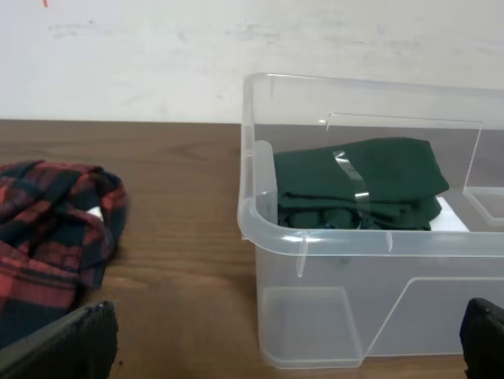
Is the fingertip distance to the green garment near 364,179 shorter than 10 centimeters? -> No
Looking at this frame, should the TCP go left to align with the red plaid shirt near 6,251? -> Yes
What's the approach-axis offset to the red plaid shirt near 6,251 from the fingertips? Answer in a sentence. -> The remaining forward travel before the fingers are even with the red plaid shirt near 6,251 is 13.4 centimeters.
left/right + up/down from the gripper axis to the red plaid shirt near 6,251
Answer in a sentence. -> To center the red plaid shirt near 6,251 on the tool axis, the gripper moves 19.1 centimeters left and 7.6 centimeters down.
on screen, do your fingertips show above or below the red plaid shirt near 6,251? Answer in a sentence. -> The fingertips appear below the red plaid shirt near 6,251 in the picture.
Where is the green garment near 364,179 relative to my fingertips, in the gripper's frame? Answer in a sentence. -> In the end effector's own frame, reaching the green garment near 364,179 takes a move of 8.2 centimeters right, 7.8 centimeters down and 26.1 centimeters forward.
